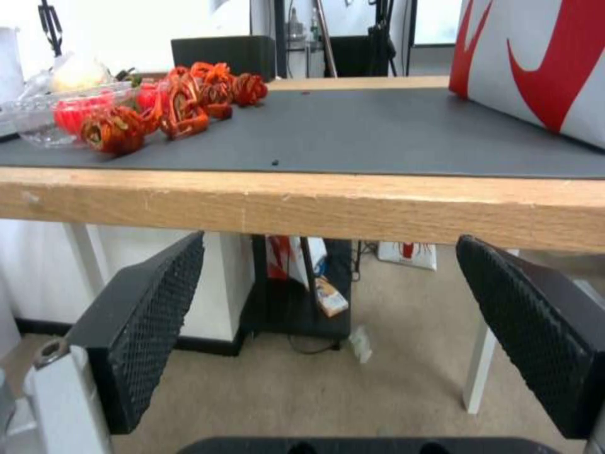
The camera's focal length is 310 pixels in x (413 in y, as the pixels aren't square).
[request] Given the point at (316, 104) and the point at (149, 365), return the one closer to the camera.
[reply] point at (149, 365)
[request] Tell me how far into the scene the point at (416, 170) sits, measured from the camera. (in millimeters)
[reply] 202
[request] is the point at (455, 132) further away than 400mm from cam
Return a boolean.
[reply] False
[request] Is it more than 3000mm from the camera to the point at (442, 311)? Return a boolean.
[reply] False
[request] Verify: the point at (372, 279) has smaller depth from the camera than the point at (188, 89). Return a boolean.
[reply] False
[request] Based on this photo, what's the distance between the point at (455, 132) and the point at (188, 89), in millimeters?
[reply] 264
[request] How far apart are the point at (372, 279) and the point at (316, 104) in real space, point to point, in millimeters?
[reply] 1158
